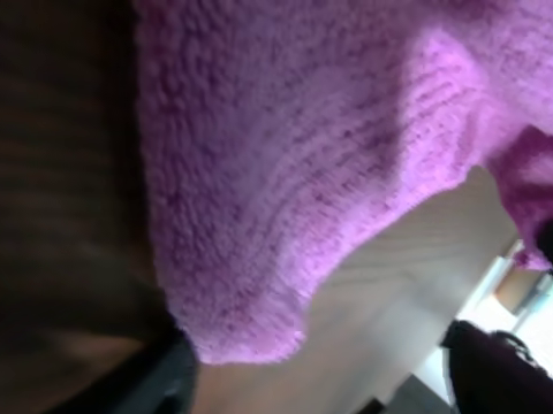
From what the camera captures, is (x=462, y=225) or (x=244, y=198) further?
(x=462, y=225)

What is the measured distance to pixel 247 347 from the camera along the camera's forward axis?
8.8 cm

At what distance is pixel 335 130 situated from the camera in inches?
3.24

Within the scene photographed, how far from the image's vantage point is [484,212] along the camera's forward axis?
32.4 cm

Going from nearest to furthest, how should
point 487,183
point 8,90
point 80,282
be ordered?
point 8,90 < point 80,282 < point 487,183

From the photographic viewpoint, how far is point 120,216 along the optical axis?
69 mm

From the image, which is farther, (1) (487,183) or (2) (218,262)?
(1) (487,183)

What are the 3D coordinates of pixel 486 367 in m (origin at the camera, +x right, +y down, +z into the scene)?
(0.039, 0.030, 0.064)

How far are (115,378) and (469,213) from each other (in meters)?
0.274

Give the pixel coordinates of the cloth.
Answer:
(324, 150)

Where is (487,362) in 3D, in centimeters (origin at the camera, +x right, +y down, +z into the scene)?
(3.9, 2.9, 6.5)

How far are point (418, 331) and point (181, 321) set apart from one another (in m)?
0.416

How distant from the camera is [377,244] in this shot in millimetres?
171

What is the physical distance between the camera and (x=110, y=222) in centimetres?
6.8

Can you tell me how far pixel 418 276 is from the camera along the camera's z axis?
268mm

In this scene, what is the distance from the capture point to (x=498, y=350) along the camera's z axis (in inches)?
2.71

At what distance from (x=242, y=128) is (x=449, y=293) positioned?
46.5cm

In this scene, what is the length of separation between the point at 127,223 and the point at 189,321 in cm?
2.6
